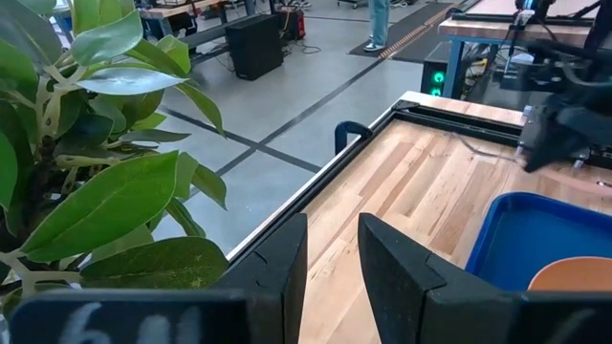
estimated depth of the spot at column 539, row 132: 16.0 inches
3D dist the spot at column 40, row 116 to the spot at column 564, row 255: 25.5 inches
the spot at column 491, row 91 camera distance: 93.6 inches
